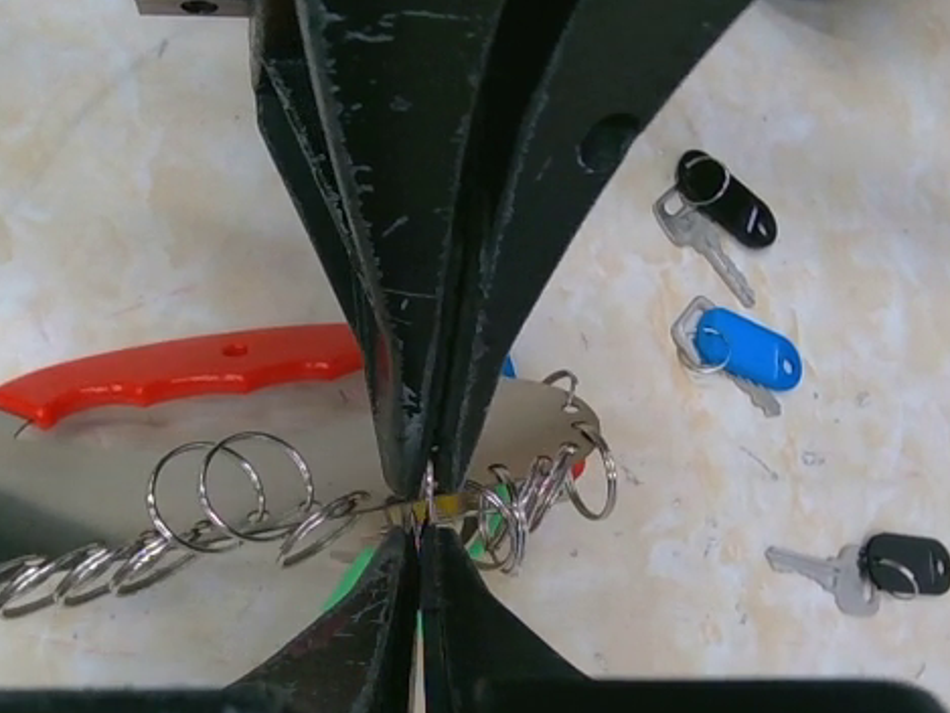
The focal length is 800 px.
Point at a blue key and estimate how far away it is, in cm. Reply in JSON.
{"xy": [732, 341], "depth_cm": 28.1}
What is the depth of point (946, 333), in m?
0.333
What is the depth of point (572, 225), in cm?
10.9
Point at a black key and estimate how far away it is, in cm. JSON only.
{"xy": [709, 187], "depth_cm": 28.7}
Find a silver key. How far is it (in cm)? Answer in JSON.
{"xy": [685, 227], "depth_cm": 28.9}
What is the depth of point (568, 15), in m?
0.079
